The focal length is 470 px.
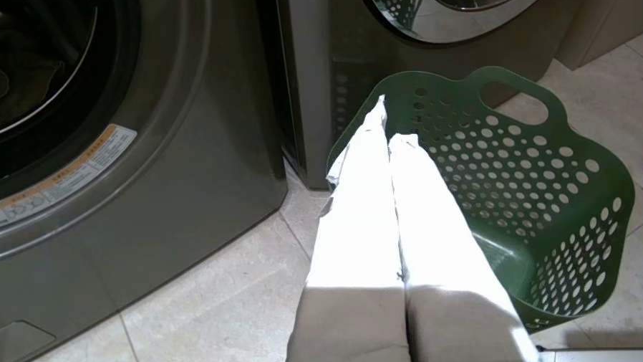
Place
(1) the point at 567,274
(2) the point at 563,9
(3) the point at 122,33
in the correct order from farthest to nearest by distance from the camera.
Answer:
1. (2) the point at 563,9
2. (1) the point at 567,274
3. (3) the point at 122,33

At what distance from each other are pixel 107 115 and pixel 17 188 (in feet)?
0.440

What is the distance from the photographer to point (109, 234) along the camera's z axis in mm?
662

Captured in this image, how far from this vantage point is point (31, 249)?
1.953 feet

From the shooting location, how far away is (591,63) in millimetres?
1105

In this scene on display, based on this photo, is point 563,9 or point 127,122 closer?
point 127,122

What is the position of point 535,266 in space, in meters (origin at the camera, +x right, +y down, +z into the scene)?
(0.381, 0.152, 0.816)

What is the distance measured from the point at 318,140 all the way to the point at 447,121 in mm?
217

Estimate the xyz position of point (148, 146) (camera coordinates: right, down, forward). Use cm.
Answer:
(-22.1, -4.4, 60.5)

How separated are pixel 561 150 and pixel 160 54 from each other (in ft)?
1.824

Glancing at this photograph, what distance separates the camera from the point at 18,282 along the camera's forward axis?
625 mm

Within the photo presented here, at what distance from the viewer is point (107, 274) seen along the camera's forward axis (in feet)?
2.364

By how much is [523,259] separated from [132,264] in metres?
0.671

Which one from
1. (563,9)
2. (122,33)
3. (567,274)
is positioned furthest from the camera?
(563,9)

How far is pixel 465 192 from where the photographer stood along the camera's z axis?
2.757 feet

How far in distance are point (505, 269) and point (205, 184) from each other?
549 millimetres

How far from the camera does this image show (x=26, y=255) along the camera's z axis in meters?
0.598

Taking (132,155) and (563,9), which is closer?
(132,155)

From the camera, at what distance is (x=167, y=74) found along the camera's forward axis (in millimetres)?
558

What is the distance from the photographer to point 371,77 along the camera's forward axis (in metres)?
0.720

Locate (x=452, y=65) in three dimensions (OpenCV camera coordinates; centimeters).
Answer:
(23.0, -20.3, 80.3)

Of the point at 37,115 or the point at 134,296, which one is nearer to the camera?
the point at 37,115

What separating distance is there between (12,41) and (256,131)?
0.385 m
